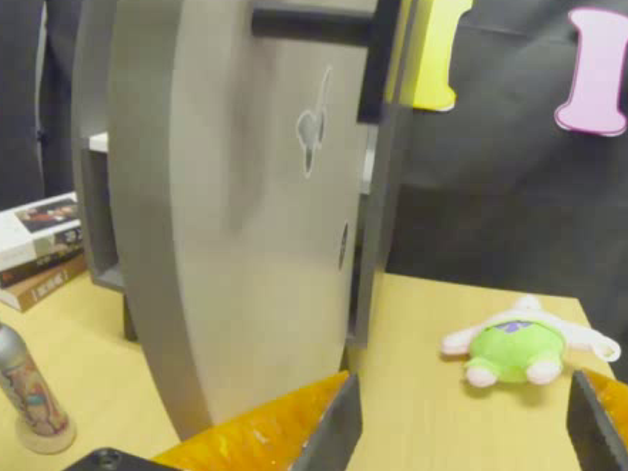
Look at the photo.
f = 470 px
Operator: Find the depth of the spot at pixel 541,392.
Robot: 47.3 centimeters
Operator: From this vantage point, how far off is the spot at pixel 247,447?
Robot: 11.1 centimeters
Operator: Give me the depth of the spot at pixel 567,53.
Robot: 68.6 centimeters
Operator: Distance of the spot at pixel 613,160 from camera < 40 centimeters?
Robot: Nope
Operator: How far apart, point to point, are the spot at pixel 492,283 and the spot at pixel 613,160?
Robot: 38.1 centimeters
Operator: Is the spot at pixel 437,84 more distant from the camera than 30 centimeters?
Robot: Yep
